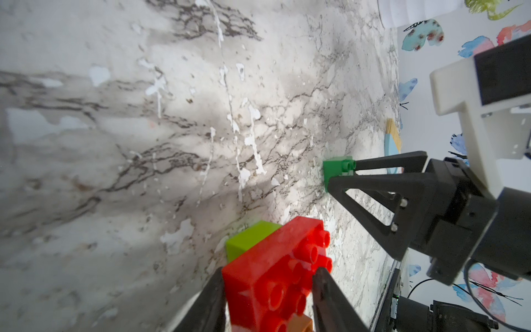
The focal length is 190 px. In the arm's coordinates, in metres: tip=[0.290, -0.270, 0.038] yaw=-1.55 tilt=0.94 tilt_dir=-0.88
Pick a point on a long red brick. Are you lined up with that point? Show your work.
Long red brick: at (277, 267)
Spot straight below the gripper: (267, 274)
Gap right in the picture ≈ -0.012 m, ignoring height (the point only appears right of the landing spot because of the viewpoint)
Gap up in the picture ≈ 0.011 m
Picture right, in the arm's axes = (cos(yaw), sin(yaw)) = (cos(-1.55), sin(-1.55)) = (0.021, -1.000)
Picture up, in the arm's axes = (-sin(yaw), cos(yaw)) = (1.000, 0.021)
Move = gap right · picture right + gap up · picture up = -0.012 · (0.021, -1.000) + 0.011 · (1.000, 0.021) = (0.011, 0.012) m
Target = tip + move = (0.290, -0.270) + (0.011, 0.012) = (0.301, -0.258) m
Length of the move = √(0.011² + 0.012²) = 0.016 m
Lined up (within 0.02 m)? 0.016 < 0.02, so yes
